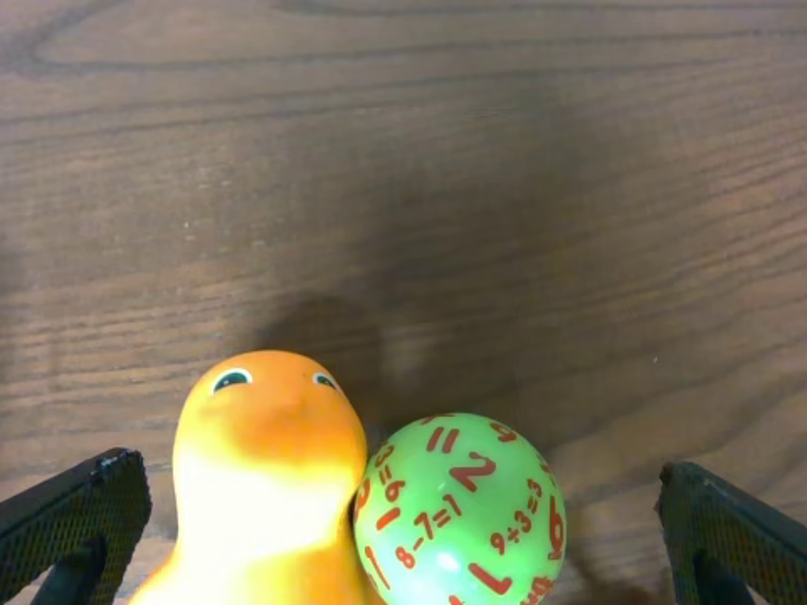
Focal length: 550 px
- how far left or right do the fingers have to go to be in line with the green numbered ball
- right: 1.7 cm
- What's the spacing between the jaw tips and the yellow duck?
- ~6.8 cm
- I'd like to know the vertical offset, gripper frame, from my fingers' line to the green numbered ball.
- down: 4.4 cm
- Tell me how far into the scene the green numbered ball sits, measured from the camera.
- ~14.4 cm
